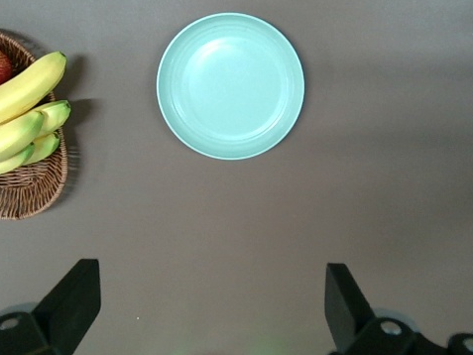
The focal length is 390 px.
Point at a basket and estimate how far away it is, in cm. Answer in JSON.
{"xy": [21, 193], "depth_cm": 58.3}
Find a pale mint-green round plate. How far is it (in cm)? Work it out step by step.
Position in the image: (230, 79)
Edges: (157, 86), (303, 86)
Apparent span = 303 - 157 = 146 px
True span ≈ 19.8 cm
Depth = focal length * true span / apparent span = 390 * 19.8 / 146 = 52.9 cm
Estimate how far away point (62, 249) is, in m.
0.62
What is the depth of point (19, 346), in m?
0.10
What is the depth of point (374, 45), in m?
0.52
